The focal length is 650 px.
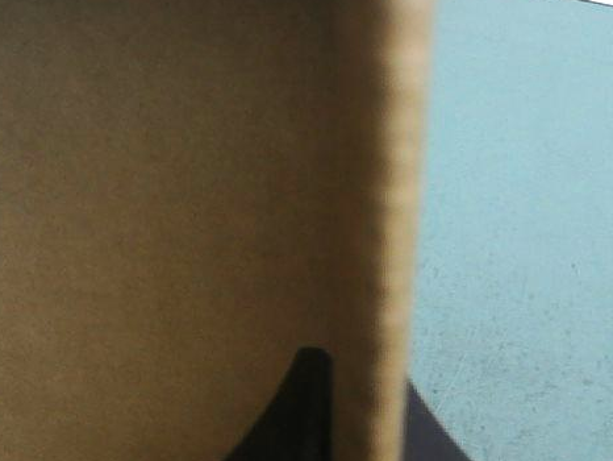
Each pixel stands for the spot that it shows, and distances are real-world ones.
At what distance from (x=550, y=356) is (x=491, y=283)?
0.174 ft

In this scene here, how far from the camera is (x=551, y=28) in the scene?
472 mm

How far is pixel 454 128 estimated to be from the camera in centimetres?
43.6

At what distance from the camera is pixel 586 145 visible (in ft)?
1.415

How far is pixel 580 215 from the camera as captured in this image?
41.0 cm

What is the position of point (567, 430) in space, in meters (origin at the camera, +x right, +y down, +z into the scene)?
(0.145, 0.110, 0.357)

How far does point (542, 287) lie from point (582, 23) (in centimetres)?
21.5

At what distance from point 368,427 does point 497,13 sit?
1.476 ft

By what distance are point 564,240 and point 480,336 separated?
8.6cm

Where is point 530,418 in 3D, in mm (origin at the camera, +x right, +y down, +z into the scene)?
(125, 105, 360)

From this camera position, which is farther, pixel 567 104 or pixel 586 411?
pixel 567 104

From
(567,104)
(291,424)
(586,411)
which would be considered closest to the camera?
(291,424)

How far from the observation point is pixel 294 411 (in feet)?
0.310

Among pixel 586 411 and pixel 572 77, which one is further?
pixel 572 77

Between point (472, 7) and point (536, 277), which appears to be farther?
point (472, 7)

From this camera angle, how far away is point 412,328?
14.97 inches

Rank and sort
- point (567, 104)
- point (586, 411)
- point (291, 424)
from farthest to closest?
point (567, 104) > point (586, 411) > point (291, 424)

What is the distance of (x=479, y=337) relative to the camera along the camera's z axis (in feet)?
1.240

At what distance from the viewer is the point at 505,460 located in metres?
0.351

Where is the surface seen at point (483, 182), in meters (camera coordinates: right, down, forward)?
(0.115, -0.031, 0.419)

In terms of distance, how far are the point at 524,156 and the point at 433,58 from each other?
3.80 inches

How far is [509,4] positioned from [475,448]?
32.0 cm

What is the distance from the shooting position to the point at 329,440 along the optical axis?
0.090m
